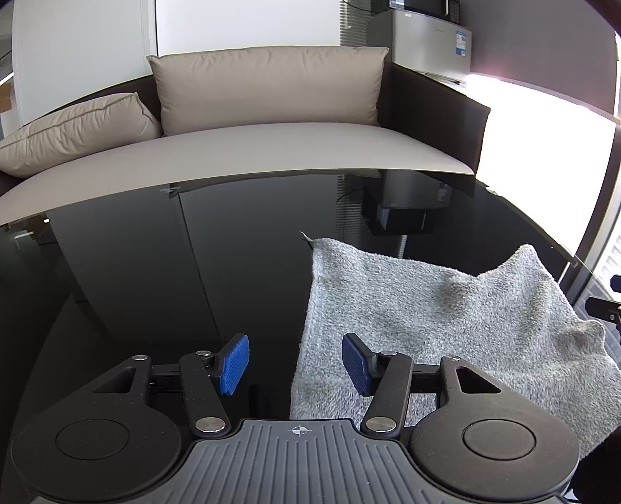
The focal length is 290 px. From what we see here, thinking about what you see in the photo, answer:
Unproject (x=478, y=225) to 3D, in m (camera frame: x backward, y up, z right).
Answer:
(-0.338, 0.068, 0.242)

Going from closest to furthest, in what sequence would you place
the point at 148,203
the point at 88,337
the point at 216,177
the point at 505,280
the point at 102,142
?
the point at 88,337, the point at 505,280, the point at 148,203, the point at 216,177, the point at 102,142

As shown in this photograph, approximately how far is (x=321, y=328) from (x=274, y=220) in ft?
0.579

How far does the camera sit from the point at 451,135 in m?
0.799

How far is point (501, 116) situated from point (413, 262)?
1467 mm

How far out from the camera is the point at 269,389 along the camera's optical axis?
0.180m

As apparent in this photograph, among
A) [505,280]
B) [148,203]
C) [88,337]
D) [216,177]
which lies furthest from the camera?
[216,177]

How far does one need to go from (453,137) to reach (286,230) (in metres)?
0.811

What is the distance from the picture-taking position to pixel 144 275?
0.900 ft

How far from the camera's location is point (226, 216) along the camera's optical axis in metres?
0.356

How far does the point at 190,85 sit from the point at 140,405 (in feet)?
4.021

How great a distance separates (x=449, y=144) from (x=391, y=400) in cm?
101.1

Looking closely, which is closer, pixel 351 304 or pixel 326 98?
pixel 351 304

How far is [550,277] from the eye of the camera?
0.791ft

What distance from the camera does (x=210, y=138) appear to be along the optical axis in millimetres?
862

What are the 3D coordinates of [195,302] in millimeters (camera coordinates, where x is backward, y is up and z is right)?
(-243, -24, -90)

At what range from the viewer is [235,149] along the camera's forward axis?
29.03 inches

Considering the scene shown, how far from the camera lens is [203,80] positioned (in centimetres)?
91.7

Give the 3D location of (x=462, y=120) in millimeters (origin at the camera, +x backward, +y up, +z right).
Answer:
(-721, 487, 515)

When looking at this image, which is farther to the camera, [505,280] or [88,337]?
[505,280]

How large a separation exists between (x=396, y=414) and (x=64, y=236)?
1.659ft

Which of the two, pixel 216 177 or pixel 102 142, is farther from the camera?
pixel 102 142

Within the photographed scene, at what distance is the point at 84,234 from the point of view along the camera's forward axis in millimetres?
352
